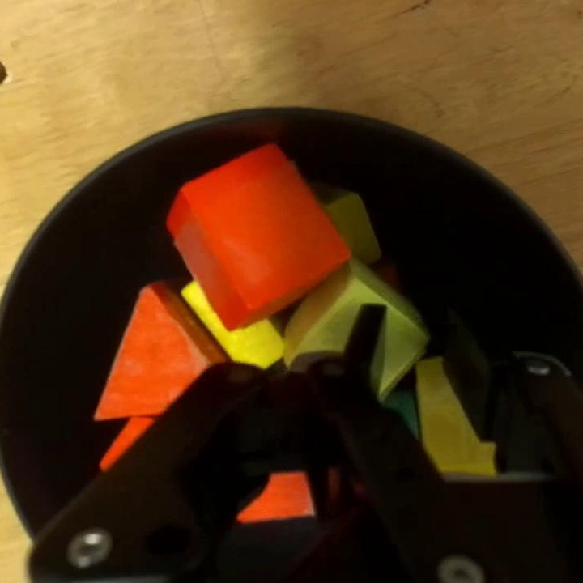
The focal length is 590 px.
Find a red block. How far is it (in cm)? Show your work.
Pixel: (258, 241)
Edges: (214, 170), (294, 300)
Size in pixels = sqrt((294 - 214)^2 + (300 - 170)^2) = 153 px
True size: about 4.0 cm
Depth = focal length * true size / size in pixels = 590 * 4.0 / 153 = 15.4 cm
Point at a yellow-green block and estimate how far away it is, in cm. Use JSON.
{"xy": [319, 326], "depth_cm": 15.6}
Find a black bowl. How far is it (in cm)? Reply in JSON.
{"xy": [485, 265], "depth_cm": 17.6}
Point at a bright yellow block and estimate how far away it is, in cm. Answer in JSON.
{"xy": [251, 342], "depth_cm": 17.4}
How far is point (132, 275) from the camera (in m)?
0.196
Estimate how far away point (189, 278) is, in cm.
21.0
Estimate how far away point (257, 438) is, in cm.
11.1
